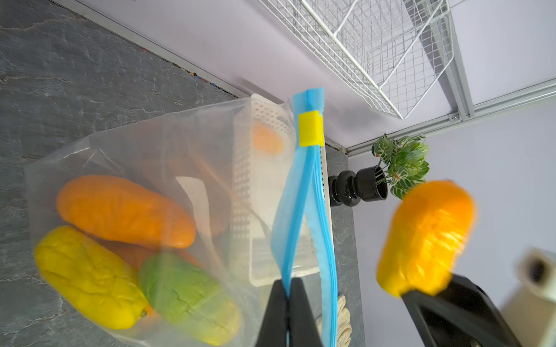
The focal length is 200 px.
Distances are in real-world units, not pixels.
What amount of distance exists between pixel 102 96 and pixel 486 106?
91.3 cm

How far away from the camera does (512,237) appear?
0.524 meters

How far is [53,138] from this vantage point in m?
0.269

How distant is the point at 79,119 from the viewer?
0.291 metres

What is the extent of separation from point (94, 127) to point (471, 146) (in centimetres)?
90.4

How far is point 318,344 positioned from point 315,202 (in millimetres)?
53

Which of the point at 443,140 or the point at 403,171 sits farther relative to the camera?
the point at 443,140

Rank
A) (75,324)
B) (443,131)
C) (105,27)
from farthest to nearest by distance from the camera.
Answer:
(443,131), (105,27), (75,324)

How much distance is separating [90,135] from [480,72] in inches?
31.08

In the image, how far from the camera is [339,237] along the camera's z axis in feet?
2.256

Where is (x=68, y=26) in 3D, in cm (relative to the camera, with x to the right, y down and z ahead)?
(-30.2, -19.9, 30.4)

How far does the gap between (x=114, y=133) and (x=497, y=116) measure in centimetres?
92.6

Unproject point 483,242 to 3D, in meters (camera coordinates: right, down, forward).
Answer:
(0.577, 0.181, 0.559)

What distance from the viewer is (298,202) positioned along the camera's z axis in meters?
0.098

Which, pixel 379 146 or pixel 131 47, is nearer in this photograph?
pixel 131 47

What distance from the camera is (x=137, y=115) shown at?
1.118 ft

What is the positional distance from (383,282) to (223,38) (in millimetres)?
442

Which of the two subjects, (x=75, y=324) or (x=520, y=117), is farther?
(x=520, y=117)

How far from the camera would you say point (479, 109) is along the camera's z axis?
0.591m

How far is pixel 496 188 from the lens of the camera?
558 millimetres

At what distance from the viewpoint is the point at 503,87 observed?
1.732ft

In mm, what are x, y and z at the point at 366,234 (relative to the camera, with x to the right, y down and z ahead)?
(329, 211, 750)

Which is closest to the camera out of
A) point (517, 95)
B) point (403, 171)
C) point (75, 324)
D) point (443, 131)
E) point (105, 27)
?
point (75, 324)
